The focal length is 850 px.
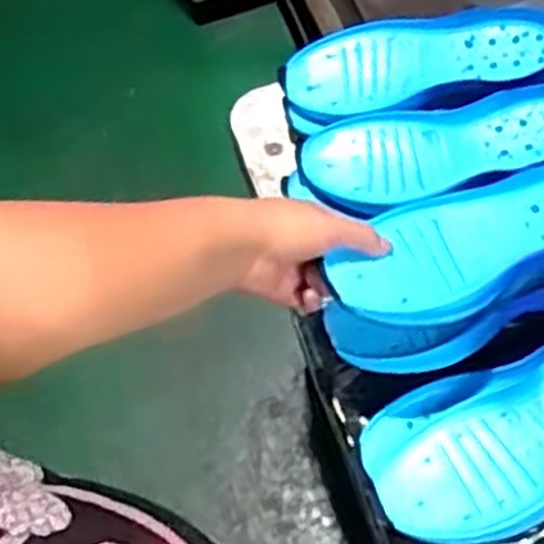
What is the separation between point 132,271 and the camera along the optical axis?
0.509 metres

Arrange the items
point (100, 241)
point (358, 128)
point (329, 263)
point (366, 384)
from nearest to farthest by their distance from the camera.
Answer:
1. point (100, 241)
2. point (329, 263)
3. point (366, 384)
4. point (358, 128)

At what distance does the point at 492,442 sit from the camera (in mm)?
630

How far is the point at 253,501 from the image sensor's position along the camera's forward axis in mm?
1403

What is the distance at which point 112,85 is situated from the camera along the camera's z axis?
1824mm

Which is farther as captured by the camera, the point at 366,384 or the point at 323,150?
the point at 323,150

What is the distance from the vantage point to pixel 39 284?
46.5 cm

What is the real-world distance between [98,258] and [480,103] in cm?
40.1

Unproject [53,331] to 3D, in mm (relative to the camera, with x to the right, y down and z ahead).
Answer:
(-115, 31, 469)

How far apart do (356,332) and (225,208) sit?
0.492 feet

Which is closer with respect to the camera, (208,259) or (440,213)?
(208,259)

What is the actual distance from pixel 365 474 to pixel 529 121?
0.334 m

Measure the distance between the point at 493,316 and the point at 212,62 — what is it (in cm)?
129.3

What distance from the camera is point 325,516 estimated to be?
1393 millimetres

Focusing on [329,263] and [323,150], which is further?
[323,150]

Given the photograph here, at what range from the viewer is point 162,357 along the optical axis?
4.838 feet

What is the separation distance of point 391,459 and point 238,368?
33.63 inches

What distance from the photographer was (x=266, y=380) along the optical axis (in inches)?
58.23

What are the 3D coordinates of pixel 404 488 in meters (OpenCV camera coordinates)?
(0.098, 0.158, 0.629)

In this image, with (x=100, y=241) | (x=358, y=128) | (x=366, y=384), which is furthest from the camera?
(x=358, y=128)

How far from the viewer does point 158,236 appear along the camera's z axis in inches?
20.76

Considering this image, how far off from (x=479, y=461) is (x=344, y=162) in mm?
296

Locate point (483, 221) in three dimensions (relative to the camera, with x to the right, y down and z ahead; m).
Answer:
(0.162, -0.039, 0.639)
